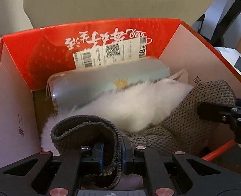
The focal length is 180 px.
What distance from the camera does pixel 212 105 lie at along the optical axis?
169 mm

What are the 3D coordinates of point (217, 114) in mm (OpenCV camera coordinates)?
(99, 17, 164)

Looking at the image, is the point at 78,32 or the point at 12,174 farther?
the point at 78,32

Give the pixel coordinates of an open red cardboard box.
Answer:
(16, 50)

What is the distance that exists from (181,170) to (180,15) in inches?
15.62

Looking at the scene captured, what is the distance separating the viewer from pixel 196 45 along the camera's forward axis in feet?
0.92

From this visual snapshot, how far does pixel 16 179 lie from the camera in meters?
0.06

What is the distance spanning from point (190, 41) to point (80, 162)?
285mm

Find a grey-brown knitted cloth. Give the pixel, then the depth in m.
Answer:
[182, 122], 0.192 m

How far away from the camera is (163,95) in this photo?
0.21m

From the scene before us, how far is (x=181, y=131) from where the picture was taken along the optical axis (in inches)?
7.45

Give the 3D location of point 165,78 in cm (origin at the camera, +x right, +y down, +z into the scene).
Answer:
(6.6, -3.0, 25.8)

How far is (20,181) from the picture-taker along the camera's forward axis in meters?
0.06

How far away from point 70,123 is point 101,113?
0.07m

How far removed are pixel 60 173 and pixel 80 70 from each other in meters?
0.19

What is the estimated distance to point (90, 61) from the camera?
11.53 inches

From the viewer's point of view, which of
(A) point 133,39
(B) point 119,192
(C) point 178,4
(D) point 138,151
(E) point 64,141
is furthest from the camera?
(C) point 178,4

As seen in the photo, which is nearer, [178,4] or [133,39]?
[133,39]

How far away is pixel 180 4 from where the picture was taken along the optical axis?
0.34 meters
